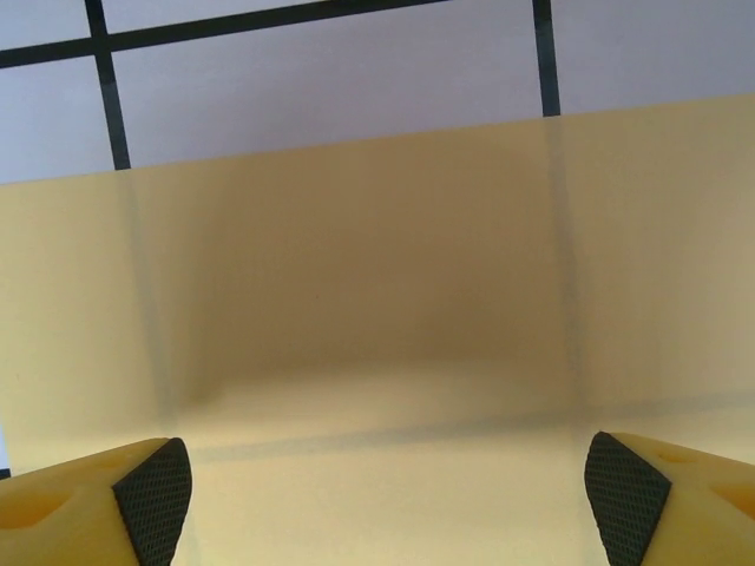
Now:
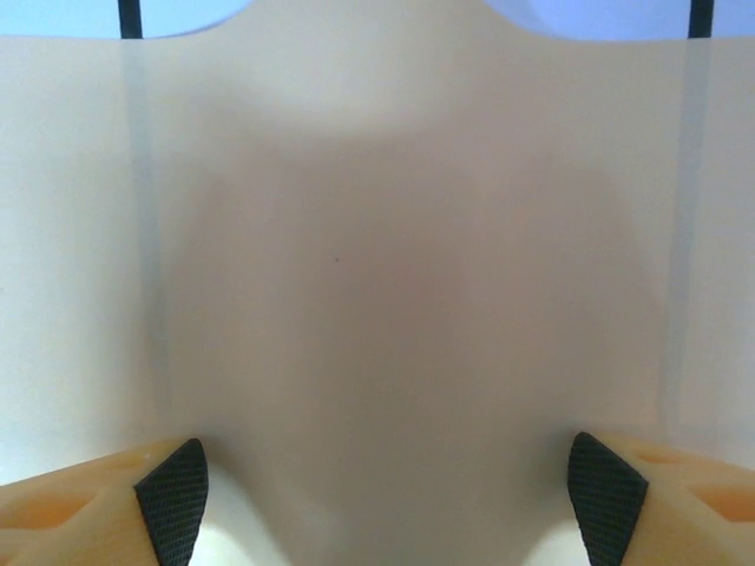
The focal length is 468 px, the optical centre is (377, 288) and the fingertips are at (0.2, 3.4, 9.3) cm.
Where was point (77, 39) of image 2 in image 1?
[82, 175]
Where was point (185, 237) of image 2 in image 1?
[177, 304]
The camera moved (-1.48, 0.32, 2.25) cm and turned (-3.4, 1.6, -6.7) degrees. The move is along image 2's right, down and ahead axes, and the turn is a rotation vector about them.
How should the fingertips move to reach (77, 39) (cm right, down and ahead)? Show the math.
Same point in image 1: (82, 175)
Lens distortion: small
Without the rotation = (82, 175) rotated by (3.4, -1.6, 6.7) degrees = (75, 107)
Shift in y = 107 - 39 = 68 px
Pixels from centre = 107 - 288 = -181 px
Depth = (focal length * move down - pixels from centre * move ahead) / shift = (468 * 0.32 - (-181) * 2.25) / 68 = (149.76 - (-407.25)) / 68 = 557.01 / 68 = 8.2 cm
Right of the camera = (x - centre x) * depth / focal length = (77 - 377) * 8.2 / 468 = -5.3 cm
Down from the camera = (y - centre y) * depth / focal length = (39 - 288) * 8.2 / 468 = -4.4 cm
From the fingertips = (right, down, depth) - fingertips = (-5.3, -4.4, 8.2) - (0.2, 3.4, 9.3) = (-5.5, -7.8, -1.1) cm
If I closed now, would that point be between the fingertips? no
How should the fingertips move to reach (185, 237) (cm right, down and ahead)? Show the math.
Same point in image 1: (177, 304)
Lens distortion: small
Without the rotation = (177, 304) rotated by (3.4, -1.6, 6.7) degrees = (162, 252)
Shift in x = 162 - 185 = -23 px
Pixels from centre = 162 - 377 = -215 px
Depth = (focal length * move right - pixels from centre * move ahead) / shift = (468 * (-1.48) - (-215) * 2.25) / (-23) = (-692.64 - (-483.75)) / (-23) = -208.89 / (-23) = 9.1 cm
Right of the camera = (x - centre x) * depth / focal length = (185 - 377) * 9.1 / 468 = -3.7 cm
Down from the camera = (y - centre y) * depth / focal length = (237 - 288) * 9.1 / 468 = -1.0 cm
From the fingertips = (right, down, depth) - fingertips = (-3.7, -1.0, 9.1) - (0.2, 3.4, 9.3) = (-3.9, -4.4, -0.2) cm
If I closed now, would that point be between the fingertips? no
